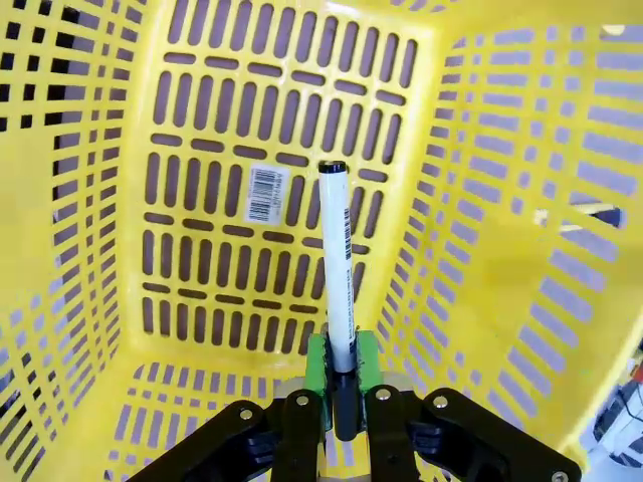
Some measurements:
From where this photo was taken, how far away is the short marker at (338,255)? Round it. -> About 12cm
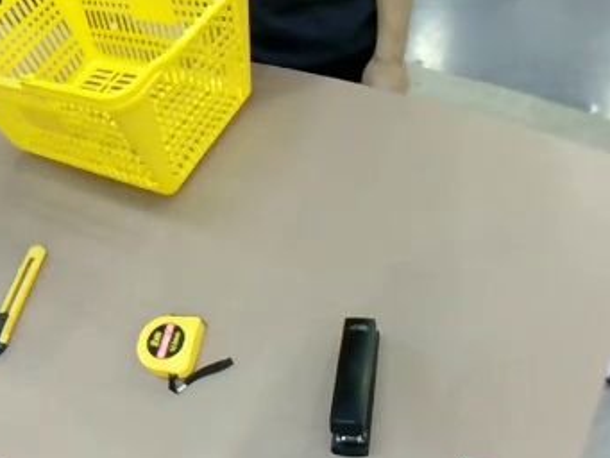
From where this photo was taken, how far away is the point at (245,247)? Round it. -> About 68cm
